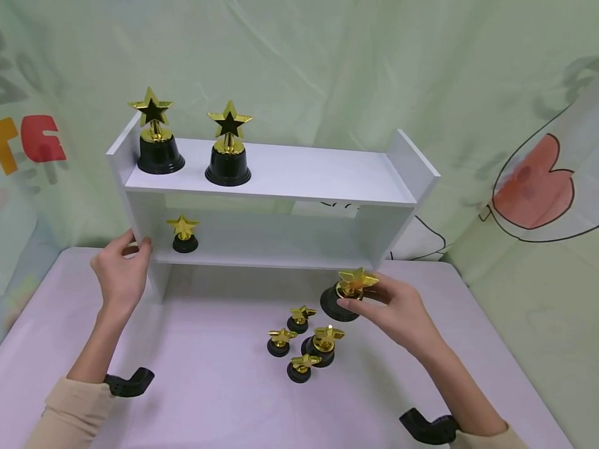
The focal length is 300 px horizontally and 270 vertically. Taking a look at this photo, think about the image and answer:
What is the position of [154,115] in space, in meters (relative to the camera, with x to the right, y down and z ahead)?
(-0.182, -0.152, 0.355)

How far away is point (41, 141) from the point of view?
0.497 meters

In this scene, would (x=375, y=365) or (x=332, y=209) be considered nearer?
(x=375, y=365)

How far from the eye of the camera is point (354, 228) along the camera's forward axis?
622 millimetres

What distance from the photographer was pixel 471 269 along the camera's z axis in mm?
817

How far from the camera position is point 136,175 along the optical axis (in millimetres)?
385

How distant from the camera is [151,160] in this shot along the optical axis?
39.7 centimetres

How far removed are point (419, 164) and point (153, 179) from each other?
0.369 m

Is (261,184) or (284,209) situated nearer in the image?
(261,184)

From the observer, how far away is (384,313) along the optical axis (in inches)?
15.51

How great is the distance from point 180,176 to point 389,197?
0.295 meters

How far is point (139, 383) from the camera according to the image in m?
0.382

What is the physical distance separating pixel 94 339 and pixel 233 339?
0.274 meters

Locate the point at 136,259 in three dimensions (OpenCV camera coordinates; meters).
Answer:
(-0.237, 0.056, 0.408)

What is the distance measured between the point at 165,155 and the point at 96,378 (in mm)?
335

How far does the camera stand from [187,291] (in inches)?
25.15

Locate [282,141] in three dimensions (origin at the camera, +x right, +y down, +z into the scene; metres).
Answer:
(-0.030, -0.161, 0.523)

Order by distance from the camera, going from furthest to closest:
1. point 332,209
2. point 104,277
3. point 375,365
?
1. point 332,209
2. point 375,365
3. point 104,277

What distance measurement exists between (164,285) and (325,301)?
378mm

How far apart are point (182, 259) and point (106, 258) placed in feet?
0.463

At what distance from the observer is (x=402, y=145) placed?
1.626 ft

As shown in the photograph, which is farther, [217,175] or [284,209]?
[284,209]

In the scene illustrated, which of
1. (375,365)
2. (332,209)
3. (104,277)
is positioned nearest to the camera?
(104,277)
